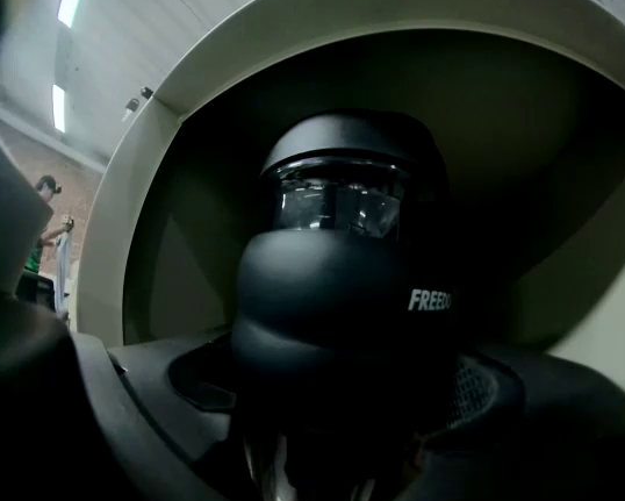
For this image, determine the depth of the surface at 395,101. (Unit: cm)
5.4 cm.
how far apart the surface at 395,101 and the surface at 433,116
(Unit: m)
0.019 m.
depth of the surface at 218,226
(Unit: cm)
11.3 cm.
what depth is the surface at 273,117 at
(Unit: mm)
79 mm.
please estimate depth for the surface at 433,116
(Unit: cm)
5.4 cm.
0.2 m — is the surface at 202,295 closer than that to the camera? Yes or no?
Yes.
